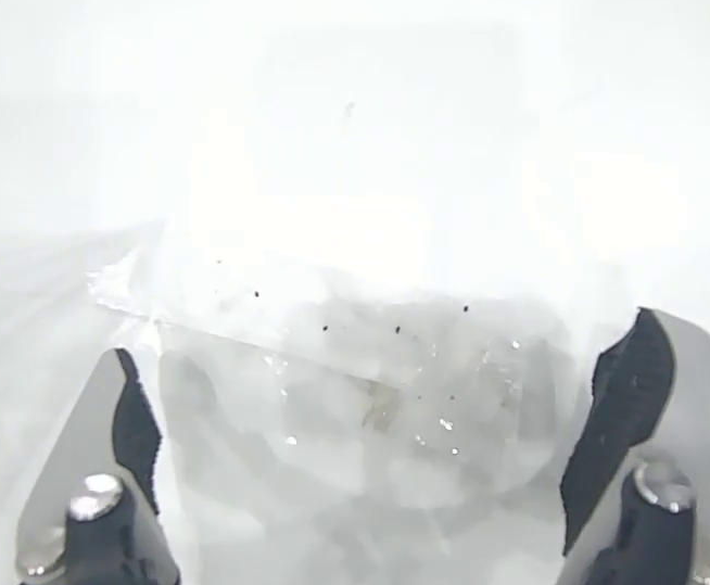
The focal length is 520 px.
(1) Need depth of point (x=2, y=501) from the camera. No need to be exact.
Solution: ~14 centimetres.
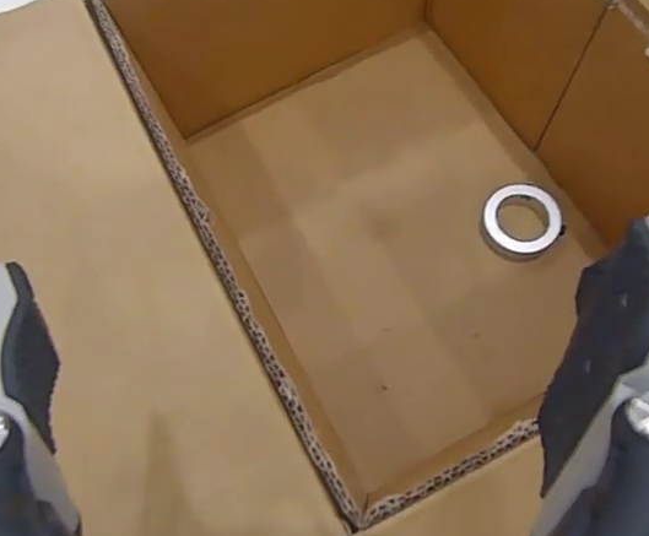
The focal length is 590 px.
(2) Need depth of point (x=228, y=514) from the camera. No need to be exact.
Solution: ~21 centimetres.
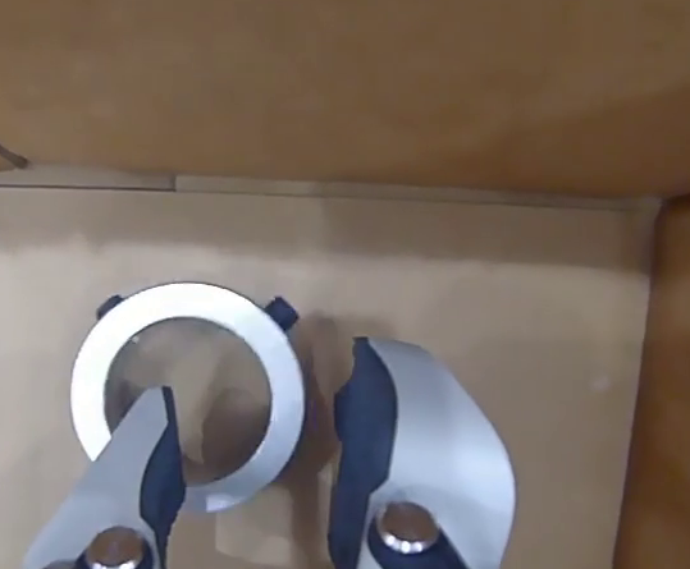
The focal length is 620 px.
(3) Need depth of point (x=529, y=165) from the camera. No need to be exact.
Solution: ~13 centimetres.
